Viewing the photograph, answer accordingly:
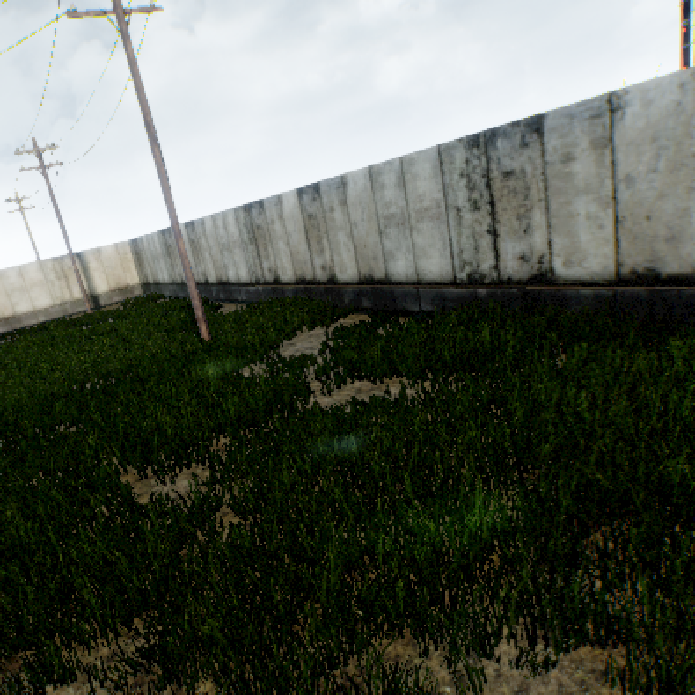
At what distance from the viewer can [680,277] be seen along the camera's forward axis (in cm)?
943

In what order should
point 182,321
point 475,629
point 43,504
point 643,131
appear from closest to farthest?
point 475,629 → point 43,504 → point 643,131 → point 182,321

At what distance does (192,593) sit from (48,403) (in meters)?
9.27

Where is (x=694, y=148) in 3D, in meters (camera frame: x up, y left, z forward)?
(2.68, -4.70, 8.86)

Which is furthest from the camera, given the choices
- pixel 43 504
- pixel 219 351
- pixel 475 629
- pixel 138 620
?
pixel 219 351

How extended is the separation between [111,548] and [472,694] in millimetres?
3791

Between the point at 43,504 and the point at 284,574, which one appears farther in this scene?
the point at 43,504

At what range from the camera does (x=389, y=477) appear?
6272 millimetres

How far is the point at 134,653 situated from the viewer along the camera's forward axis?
4.20 metres

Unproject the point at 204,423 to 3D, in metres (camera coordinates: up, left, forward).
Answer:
(-1.20, 2.27, 8.57)

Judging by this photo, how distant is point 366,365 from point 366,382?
16.2 inches

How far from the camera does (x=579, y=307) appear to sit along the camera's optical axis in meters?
10.9

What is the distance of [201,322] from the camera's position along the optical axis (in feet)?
50.1

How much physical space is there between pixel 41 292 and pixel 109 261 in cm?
480

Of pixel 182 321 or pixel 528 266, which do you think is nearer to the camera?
pixel 528 266

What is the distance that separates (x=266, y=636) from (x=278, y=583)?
0.44m

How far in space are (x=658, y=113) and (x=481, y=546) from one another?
7.26m

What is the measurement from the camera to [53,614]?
14.9ft

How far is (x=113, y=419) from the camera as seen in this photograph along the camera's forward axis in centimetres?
985

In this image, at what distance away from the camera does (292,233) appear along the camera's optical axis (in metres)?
18.5

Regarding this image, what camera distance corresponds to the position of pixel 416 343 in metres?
11.0

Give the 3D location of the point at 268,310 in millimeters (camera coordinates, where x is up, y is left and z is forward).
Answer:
(1134, 2628, 18086)

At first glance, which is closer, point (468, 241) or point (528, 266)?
point (528, 266)
